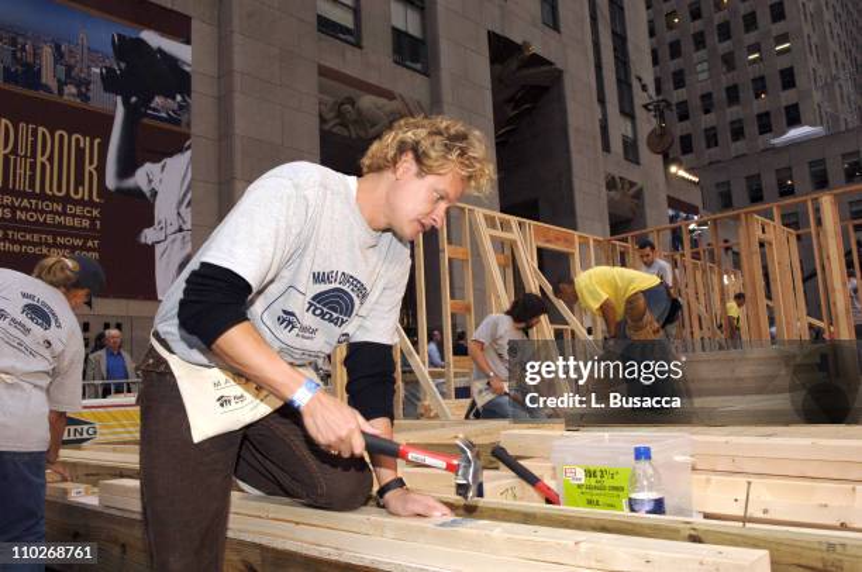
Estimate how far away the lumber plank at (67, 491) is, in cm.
390.8
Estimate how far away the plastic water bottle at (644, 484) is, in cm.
269.5
